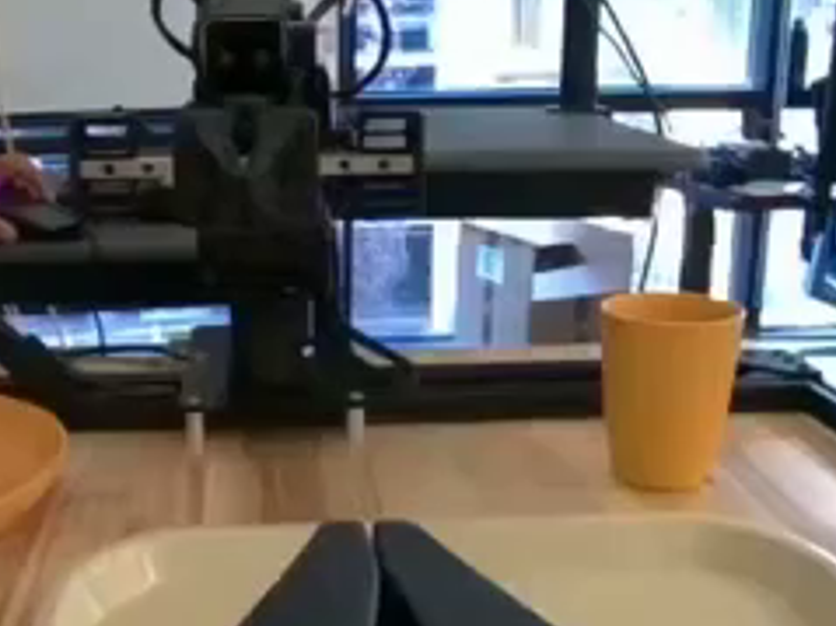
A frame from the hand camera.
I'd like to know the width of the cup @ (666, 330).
Approximately 6.8 cm
